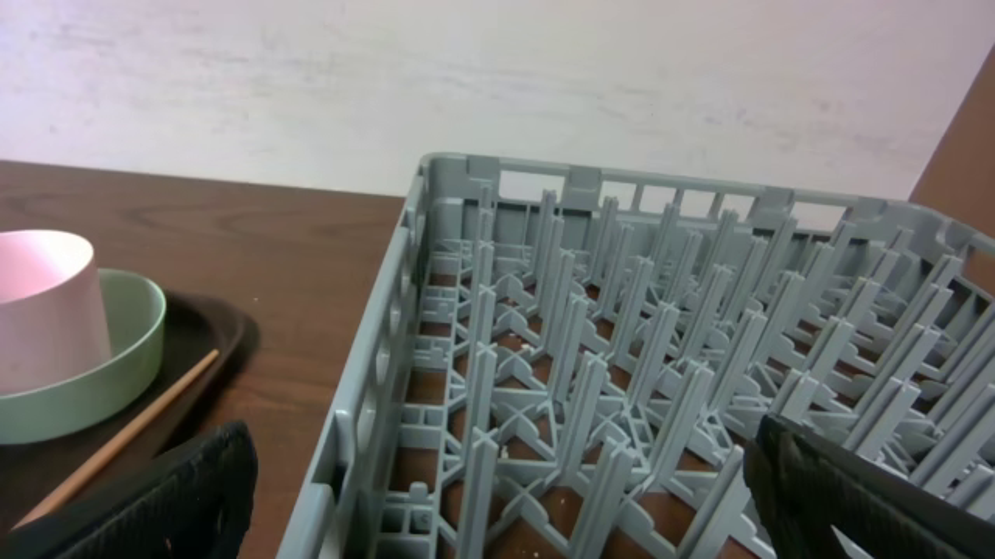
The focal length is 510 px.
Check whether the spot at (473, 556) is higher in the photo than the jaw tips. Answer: no
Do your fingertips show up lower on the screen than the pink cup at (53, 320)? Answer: yes
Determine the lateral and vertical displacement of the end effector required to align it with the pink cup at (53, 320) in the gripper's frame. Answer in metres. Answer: 0.218 m left; 0.051 m down
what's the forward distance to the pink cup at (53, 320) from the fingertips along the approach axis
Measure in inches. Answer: 5.6 in
